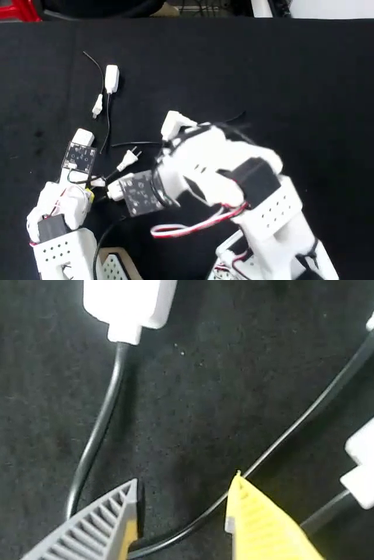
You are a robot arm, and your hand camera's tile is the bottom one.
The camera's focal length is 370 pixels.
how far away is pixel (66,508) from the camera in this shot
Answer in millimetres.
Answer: Pixel (66,508) sits 146 millimetres from the camera.
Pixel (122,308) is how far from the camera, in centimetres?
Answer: The distance from the camera to pixel (122,308) is 13.3 centimetres.
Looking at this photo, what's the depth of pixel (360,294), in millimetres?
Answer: Pixel (360,294) is at a depth of 130 millimetres.
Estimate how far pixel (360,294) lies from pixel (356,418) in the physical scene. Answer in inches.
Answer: The 3D distance between pixel (356,418) and pixel (360,294) comes to 1.6 inches.
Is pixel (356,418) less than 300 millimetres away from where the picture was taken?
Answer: Yes
